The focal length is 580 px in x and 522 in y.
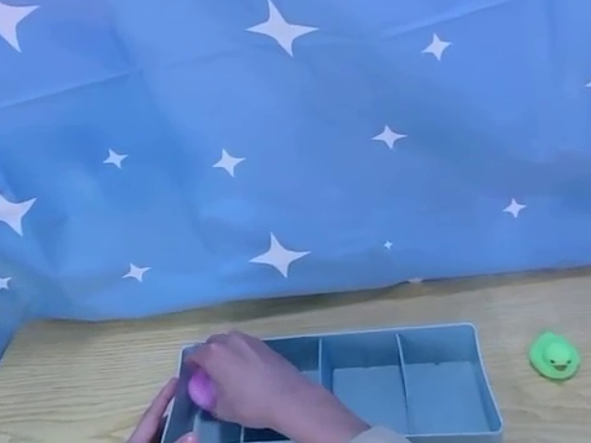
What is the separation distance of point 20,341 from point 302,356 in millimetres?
383

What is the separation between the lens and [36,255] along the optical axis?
0.600 m

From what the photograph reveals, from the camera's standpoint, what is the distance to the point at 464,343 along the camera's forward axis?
600 mm

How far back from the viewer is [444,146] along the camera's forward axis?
0.570m

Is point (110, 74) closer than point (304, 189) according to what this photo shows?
Yes

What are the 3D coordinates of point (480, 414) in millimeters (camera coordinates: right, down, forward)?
(165, 190, 539)

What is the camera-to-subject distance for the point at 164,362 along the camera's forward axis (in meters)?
0.672

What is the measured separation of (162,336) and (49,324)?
0.518 feet

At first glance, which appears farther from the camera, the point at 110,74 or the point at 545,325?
the point at 545,325

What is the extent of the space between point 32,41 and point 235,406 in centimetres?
38.4

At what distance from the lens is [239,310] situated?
29.20 inches

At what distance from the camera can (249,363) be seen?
0.501 metres

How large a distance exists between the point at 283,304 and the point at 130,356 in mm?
191

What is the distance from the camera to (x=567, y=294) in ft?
2.136

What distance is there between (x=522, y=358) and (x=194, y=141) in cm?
40.4

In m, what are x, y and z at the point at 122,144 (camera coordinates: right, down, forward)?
(-0.169, -0.084, 0.564)

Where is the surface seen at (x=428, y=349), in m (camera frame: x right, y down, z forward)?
(0.132, 0.141, 0.593)

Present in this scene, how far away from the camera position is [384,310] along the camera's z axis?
26.22 inches

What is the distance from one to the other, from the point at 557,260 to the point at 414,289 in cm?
16.0

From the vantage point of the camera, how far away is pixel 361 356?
0.608 m
